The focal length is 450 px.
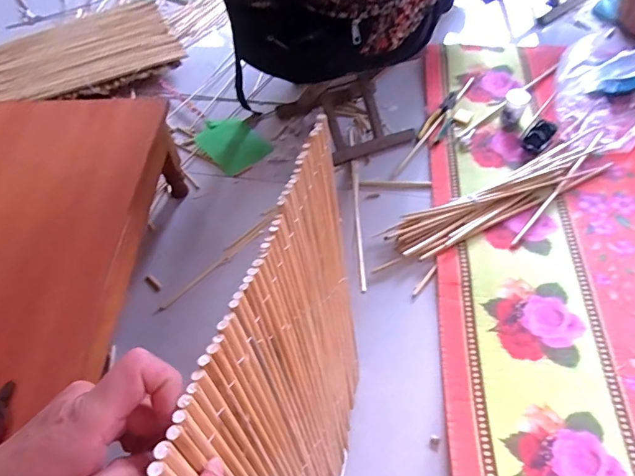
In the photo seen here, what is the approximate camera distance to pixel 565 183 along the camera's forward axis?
3.167 ft

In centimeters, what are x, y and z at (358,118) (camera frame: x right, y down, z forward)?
(10.6, -30.7, 115.8)

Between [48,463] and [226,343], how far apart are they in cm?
10.1

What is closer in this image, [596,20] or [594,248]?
[594,248]

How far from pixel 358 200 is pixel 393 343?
1.088ft

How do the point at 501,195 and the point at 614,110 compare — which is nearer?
the point at 501,195

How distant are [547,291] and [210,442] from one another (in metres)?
0.76

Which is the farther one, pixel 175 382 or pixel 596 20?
pixel 596 20

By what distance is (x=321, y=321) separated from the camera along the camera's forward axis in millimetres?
477

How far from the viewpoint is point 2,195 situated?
2.424 ft

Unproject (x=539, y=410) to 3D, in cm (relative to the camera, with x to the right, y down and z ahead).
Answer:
(35.3, 27.4, 70.3)

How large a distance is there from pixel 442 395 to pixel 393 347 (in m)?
0.12

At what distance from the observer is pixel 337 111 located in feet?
3.80

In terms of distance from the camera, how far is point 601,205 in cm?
94.3

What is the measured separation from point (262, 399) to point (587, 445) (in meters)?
0.59

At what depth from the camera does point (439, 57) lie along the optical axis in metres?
1.25

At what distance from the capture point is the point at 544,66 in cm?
124.3

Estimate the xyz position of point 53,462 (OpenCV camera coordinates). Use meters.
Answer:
(-0.120, 0.102, 0.204)

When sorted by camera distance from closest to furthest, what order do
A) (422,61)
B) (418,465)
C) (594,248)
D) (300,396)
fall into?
(300,396), (418,465), (594,248), (422,61)

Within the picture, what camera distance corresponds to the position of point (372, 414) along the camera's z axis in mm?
741

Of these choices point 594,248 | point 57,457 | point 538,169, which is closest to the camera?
point 57,457

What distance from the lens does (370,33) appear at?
753mm

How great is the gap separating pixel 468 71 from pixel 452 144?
0.973 feet
